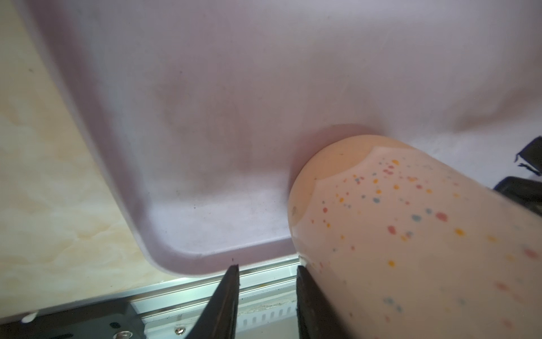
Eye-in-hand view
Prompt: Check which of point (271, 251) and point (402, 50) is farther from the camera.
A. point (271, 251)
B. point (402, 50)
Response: A

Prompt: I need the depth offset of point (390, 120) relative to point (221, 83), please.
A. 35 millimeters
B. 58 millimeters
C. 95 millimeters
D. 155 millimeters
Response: A

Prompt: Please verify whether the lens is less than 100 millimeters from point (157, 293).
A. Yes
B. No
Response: B

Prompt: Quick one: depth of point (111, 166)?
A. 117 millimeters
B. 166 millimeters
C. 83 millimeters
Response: C

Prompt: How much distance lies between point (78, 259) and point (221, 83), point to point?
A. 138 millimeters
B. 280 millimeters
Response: A

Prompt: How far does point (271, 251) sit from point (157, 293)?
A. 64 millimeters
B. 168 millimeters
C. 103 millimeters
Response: C

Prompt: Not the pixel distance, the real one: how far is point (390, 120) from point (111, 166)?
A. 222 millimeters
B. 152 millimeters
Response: B

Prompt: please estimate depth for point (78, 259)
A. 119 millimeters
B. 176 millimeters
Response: A

